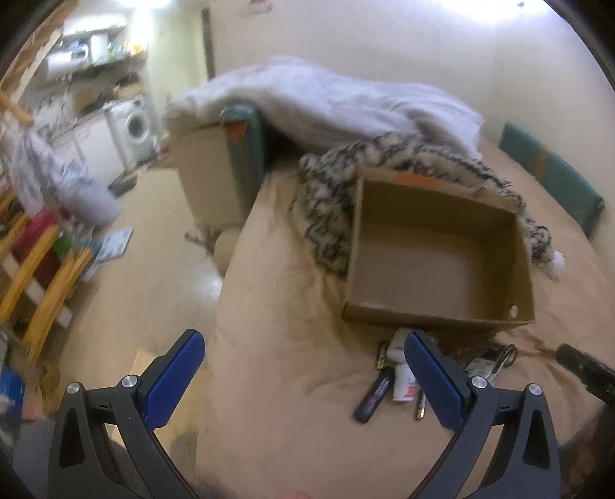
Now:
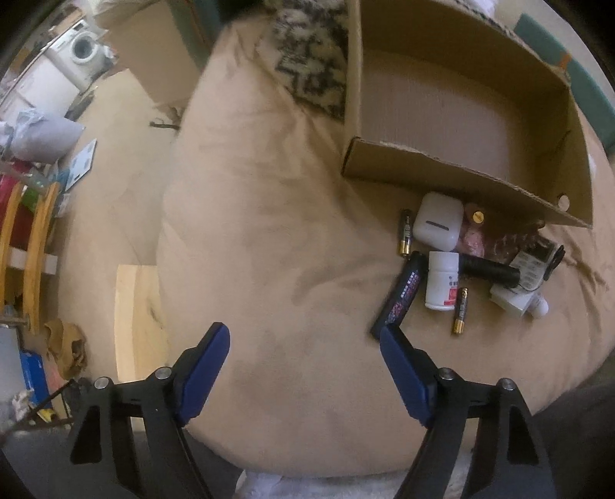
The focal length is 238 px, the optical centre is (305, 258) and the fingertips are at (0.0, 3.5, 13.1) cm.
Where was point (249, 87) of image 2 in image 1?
[284, 245]
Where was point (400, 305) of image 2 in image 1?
[374, 399]
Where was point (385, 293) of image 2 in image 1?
[364, 392]
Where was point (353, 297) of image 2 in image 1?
[342, 394]
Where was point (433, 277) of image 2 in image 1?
[398, 381]
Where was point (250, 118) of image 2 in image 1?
[284, 272]
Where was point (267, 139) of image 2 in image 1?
[295, 290]
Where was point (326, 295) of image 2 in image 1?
[324, 392]
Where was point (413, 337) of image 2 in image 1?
[386, 420]
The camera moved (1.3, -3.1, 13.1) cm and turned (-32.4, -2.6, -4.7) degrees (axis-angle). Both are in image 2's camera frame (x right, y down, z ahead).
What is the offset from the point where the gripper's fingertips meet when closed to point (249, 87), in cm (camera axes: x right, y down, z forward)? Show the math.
In image 1: (284, 245)
Lens distortion: too large to triangulate
Depth ≈ 20.8 cm
Right of the camera ≈ -6.3 cm
Down from the camera ≈ -19.0 cm
Offset = (right, down, depth) − fingertips = (-6.3, -19.0, 20.8) − (0.0, 3.5, 13.1) = (-6.3, -22.5, 7.7) cm
Between the fingers? no
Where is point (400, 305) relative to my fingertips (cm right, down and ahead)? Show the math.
In image 1: (374, 399)
Lens distortion: too large to triangulate
Depth ≈ 18.2 cm
Right of the camera ≈ 7.8 cm
Down from the camera ≈ 3.9 cm
Offset = (right, down, depth) − fingertips = (7.8, 3.9, 18.2) − (0.0, 3.5, 13.1) = (7.8, 0.4, 5.1) cm
Between the fingers? no
